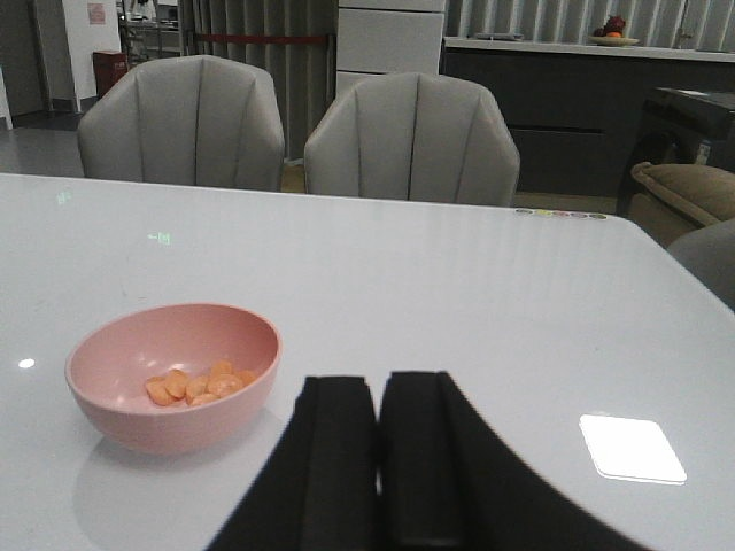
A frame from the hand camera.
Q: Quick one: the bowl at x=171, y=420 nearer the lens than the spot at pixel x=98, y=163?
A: Yes.
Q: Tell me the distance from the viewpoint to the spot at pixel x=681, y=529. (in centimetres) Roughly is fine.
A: Approximately 33 cm.
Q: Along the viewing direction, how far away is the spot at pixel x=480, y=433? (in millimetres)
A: Approximately 92 mm.
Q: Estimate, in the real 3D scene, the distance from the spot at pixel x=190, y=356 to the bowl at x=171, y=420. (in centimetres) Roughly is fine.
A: Approximately 12 cm.
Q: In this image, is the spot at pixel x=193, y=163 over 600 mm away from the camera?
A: Yes.
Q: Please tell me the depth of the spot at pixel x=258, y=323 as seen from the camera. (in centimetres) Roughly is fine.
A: Approximately 43 cm.
